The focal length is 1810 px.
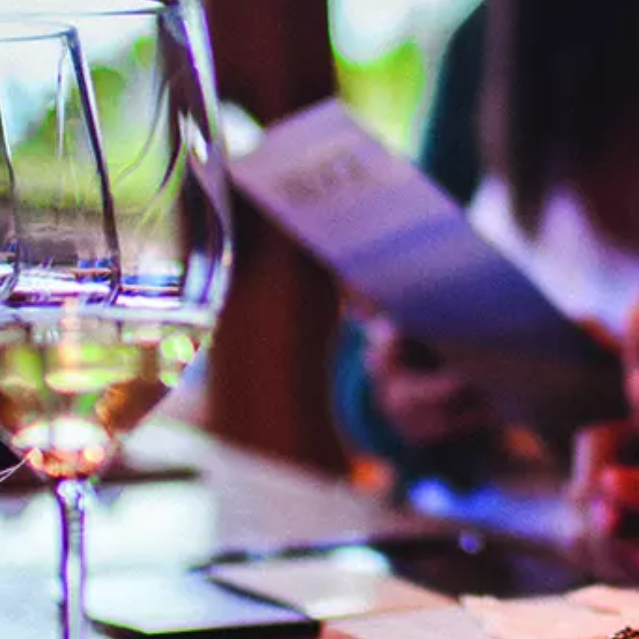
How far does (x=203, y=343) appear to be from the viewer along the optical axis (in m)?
0.58

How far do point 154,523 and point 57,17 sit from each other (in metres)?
0.74

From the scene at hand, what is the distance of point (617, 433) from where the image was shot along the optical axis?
133 cm

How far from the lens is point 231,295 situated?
3.12 metres

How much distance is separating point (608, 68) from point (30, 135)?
1684mm

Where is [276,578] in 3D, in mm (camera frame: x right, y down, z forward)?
(-24, 143, 1001)

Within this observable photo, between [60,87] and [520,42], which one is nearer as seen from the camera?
[60,87]

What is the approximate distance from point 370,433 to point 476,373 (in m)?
0.73

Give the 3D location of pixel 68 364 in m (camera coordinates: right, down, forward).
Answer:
(-0.07, 0.01, 0.53)

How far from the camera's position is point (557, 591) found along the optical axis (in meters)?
0.98

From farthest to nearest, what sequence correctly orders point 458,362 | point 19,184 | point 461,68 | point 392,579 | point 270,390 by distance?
1. point 270,390
2. point 461,68
3. point 458,362
4. point 392,579
5. point 19,184

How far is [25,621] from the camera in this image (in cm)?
94

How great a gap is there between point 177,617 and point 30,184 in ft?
1.19

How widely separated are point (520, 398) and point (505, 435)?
54 cm

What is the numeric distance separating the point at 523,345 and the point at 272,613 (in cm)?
42

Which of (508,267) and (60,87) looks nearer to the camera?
(60,87)

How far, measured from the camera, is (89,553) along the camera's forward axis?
1162mm

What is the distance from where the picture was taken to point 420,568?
1059 millimetres

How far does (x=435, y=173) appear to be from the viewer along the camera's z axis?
240 cm

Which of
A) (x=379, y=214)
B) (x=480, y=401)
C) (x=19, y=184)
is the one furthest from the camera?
(x=480, y=401)

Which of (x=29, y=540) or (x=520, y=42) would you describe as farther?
(x=520, y=42)

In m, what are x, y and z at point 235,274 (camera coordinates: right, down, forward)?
(-0.14, -0.08, 3.10)

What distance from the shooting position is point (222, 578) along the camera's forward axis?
1.00 metres
